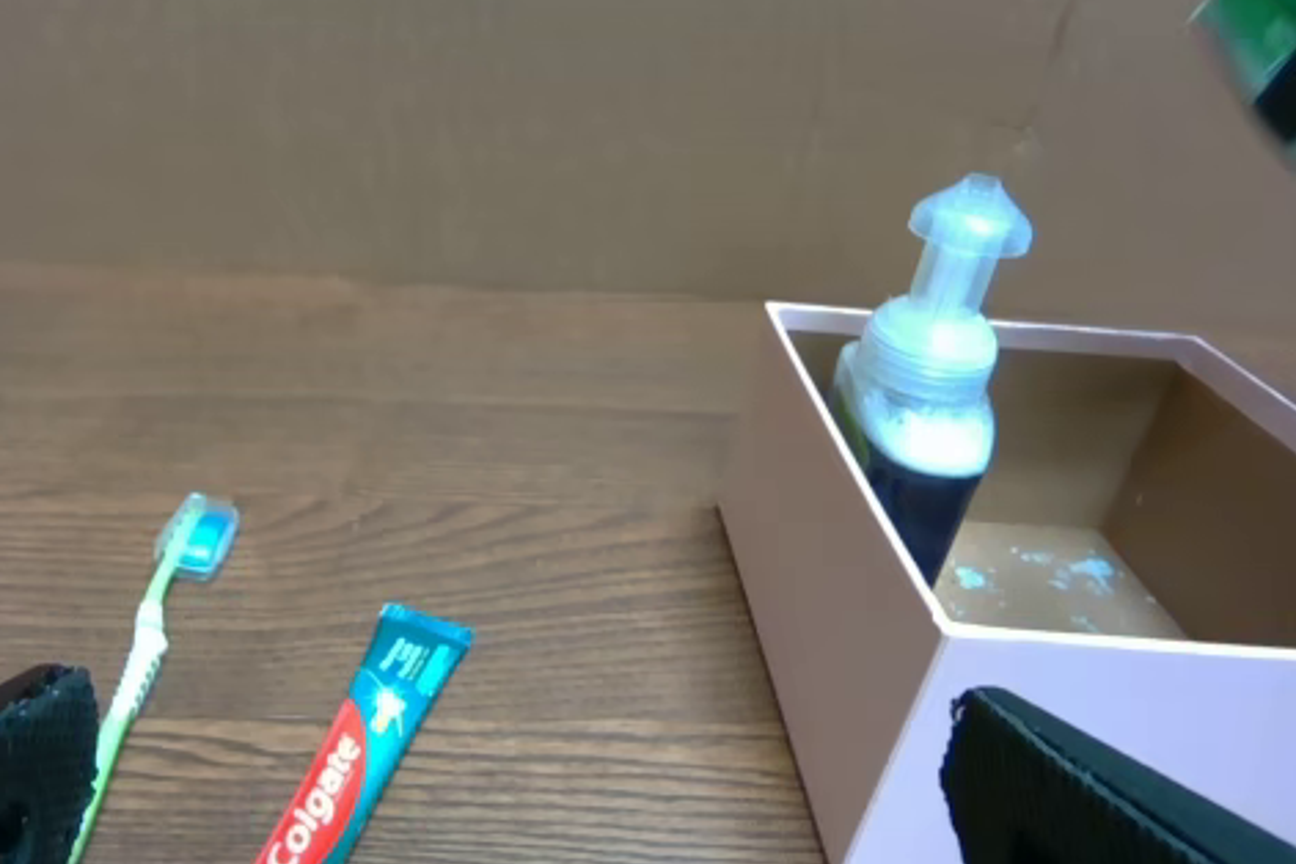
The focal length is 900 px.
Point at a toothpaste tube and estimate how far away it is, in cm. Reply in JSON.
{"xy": [419, 645], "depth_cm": 31.5}
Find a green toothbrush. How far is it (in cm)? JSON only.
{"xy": [193, 543], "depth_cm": 35.2}
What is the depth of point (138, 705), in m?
0.292
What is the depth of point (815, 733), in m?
0.279
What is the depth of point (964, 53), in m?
0.551
